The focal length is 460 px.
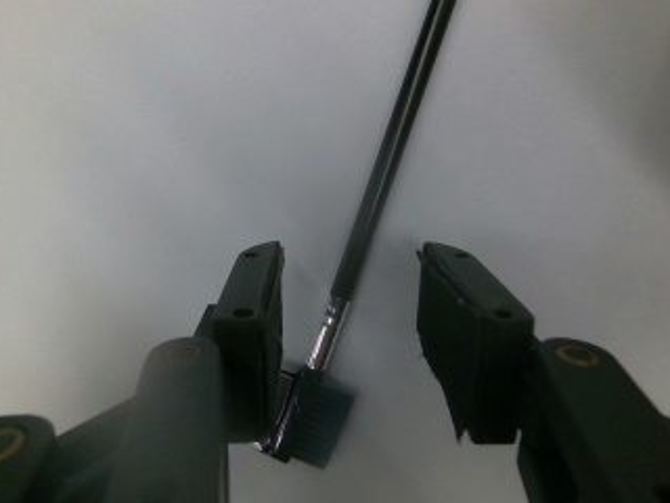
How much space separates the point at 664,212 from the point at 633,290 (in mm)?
20

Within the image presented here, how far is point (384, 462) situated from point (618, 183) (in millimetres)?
94

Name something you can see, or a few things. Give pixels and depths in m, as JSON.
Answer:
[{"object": "brush", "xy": [380, 179], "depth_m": 0.117}]

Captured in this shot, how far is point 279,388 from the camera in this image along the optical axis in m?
0.125

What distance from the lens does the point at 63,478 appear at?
2.10 inches

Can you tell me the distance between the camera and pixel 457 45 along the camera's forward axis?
0.113m

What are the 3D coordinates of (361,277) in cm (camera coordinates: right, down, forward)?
(0.7, 0.7, 12.2)

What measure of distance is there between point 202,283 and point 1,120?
0.249 feet

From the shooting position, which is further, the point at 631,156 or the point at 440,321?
the point at 631,156

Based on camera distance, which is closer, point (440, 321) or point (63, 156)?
point (440, 321)

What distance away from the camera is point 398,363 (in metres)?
0.124

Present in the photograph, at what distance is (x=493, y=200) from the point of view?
0.116 m

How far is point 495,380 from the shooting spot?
7.2 centimetres

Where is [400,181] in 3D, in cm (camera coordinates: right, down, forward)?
(1.7, -1.8, 11.8)

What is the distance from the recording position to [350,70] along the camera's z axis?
0.379ft

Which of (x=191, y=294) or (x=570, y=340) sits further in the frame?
(x=191, y=294)

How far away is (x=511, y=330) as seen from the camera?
69 mm

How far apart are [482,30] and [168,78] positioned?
81mm
